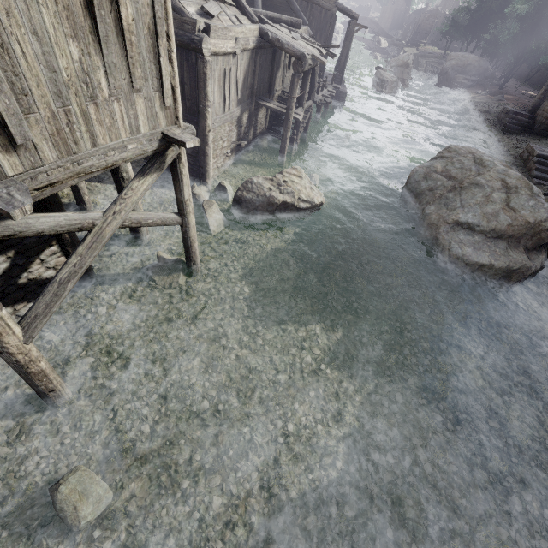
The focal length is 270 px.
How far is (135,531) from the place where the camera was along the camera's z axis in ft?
16.2

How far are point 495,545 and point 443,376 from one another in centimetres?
364

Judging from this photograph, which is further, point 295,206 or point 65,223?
point 295,206

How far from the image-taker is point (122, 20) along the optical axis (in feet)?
13.6

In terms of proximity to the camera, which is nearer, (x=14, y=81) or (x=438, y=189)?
(x=14, y=81)

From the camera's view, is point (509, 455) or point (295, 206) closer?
point (509, 455)

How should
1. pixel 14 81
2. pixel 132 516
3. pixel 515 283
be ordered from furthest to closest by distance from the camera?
pixel 515 283 → pixel 132 516 → pixel 14 81

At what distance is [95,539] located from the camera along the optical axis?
4.78 m

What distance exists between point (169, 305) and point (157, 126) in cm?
483

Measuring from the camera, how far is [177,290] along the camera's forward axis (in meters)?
8.68

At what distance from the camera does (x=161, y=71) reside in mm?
5164

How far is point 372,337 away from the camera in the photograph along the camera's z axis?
8.84 m

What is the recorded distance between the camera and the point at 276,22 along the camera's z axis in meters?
15.1

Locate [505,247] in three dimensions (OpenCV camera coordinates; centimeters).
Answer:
(929, -108, 1099)

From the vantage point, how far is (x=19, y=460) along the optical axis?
5262 millimetres

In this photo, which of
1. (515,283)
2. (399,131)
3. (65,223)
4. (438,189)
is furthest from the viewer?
(399,131)

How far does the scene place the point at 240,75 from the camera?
40.7 feet

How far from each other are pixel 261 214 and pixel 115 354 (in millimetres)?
7250

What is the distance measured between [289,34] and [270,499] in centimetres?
1805

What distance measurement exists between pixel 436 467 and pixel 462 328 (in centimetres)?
508

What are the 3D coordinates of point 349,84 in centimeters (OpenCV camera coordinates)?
(1005, -2516, 3634)

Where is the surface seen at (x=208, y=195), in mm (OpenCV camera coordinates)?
(-2887, -3454, 12078)

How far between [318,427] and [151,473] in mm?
3746
